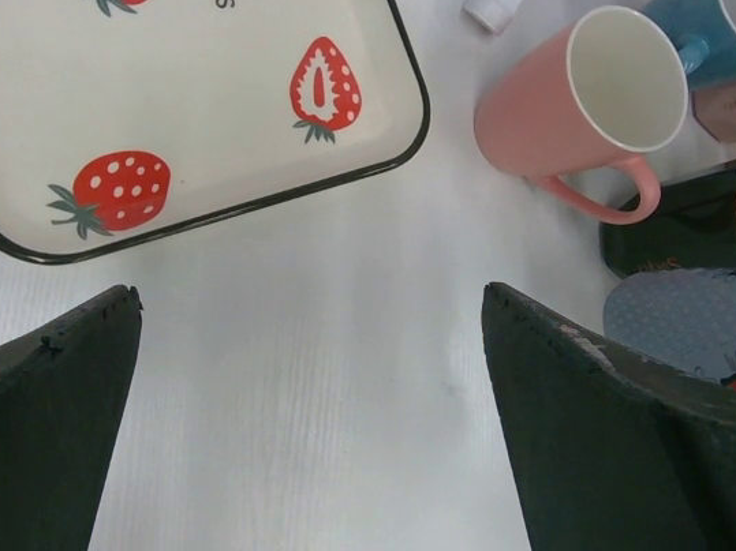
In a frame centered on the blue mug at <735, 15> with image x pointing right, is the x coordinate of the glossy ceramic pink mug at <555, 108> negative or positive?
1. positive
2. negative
2
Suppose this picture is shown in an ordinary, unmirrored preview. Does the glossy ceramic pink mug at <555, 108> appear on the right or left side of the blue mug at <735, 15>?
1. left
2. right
1
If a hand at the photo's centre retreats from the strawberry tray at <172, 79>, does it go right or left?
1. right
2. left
1
